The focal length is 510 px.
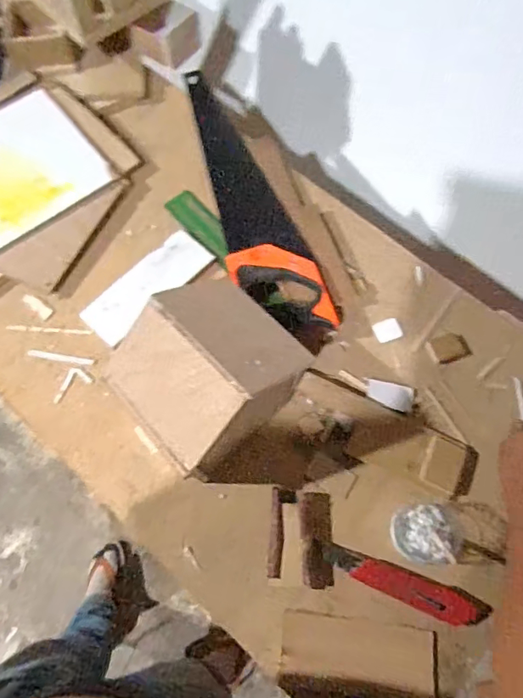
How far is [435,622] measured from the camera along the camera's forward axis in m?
0.566

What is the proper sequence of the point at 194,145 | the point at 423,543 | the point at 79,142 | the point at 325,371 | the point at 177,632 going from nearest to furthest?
the point at 423,543
the point at 325,371
the point at 79,142
the point at 194,145
the point at 177,632

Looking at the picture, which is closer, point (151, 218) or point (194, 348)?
point (194, 348)

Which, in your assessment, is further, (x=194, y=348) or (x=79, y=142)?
(x=79, y=142)

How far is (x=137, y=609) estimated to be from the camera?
4.226 ft

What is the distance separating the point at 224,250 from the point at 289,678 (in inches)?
21.10

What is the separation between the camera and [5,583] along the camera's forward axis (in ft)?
4.336

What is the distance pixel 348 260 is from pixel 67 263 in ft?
1.304

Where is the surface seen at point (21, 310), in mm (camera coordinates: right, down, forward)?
(-322, -52, 685)

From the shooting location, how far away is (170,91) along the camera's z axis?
0.853m

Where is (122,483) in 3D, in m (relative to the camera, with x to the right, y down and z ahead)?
(-0.169, 0.164, 0.620)

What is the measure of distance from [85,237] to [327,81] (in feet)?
2.175

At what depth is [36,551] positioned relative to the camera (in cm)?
134.6

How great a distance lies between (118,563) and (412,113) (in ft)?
4.100

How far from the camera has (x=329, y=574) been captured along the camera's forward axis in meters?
0.582

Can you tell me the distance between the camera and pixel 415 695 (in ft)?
1.766

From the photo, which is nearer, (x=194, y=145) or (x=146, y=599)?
(x=194, y=145)

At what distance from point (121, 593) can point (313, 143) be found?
1179 millimetres

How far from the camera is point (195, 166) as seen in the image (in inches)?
31.64

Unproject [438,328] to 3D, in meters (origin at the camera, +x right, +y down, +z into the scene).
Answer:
(0.249, -0.029, 0.717)

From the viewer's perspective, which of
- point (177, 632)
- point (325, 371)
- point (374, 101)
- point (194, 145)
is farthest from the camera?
point (177, 632)

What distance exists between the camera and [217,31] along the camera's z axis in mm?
1130

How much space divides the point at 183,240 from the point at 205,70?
0.655 meters
